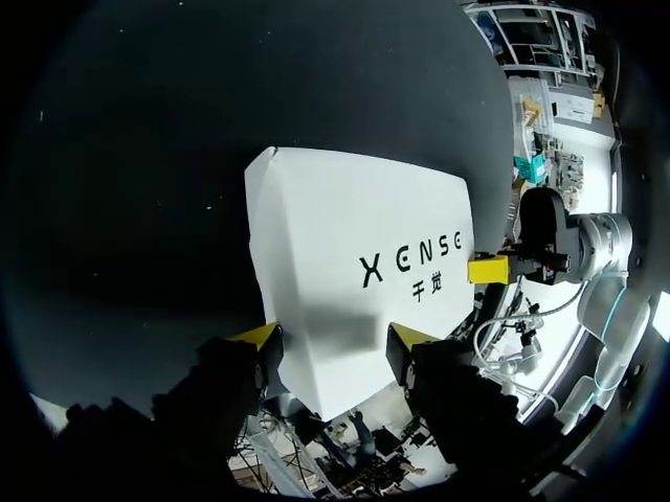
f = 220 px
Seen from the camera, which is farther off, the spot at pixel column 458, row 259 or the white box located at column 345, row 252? spot at pixel column 458, row 259
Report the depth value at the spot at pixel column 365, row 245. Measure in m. 0.126
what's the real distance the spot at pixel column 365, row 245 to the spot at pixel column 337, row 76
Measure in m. 0.124
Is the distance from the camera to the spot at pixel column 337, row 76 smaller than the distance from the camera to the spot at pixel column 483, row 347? Yes
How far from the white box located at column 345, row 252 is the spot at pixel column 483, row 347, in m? 1.583
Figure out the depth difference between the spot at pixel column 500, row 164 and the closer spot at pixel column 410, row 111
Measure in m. 0.208
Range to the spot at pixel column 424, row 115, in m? 0.189
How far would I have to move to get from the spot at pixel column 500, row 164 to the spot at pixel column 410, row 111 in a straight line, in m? 0.377
